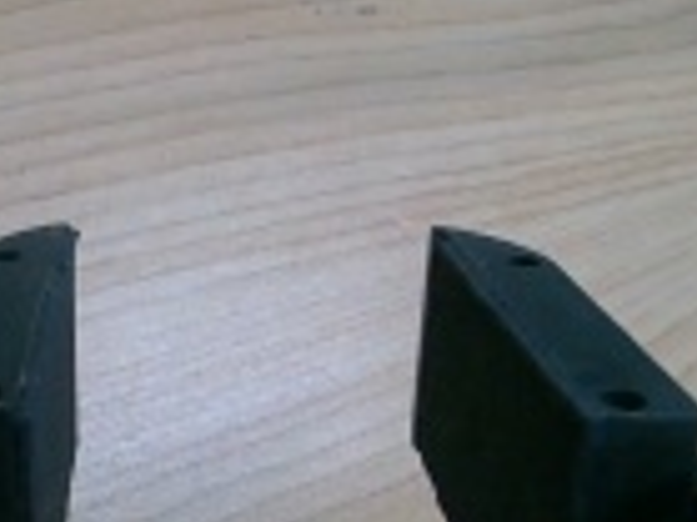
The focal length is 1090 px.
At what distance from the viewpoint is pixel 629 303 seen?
21.9 cm

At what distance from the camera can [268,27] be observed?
229 millimetres

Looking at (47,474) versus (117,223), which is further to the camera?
(117,223)

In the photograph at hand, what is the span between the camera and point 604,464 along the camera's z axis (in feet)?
0.252

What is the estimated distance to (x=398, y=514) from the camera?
16.5 centimetres

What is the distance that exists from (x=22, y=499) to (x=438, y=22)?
202mm

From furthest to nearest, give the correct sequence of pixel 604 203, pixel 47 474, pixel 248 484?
pixel 604 203 → pixel 248 484 → pixel 47 474

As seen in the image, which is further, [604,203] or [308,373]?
[604,203]

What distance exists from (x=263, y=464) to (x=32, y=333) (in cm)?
8.4

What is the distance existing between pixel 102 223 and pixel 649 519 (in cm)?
11.7

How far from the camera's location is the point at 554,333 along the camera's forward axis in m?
0.087

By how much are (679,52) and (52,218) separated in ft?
0.597

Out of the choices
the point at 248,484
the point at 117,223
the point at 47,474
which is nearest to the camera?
the point at 47,474

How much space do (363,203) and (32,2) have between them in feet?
0.243

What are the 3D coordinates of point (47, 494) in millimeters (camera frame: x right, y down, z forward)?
(-23, 18, 79)

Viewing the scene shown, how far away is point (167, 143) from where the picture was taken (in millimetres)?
194

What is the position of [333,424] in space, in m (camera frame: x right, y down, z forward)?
(-0.003, 0.025, 0.170)

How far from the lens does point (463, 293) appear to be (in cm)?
9.6

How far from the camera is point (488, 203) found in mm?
221

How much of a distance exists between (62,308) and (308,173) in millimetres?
114

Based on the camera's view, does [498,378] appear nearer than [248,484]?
Yes

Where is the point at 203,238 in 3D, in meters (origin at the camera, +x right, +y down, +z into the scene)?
(-0.025, -0.004, 0.183)

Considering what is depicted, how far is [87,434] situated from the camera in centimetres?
15.0
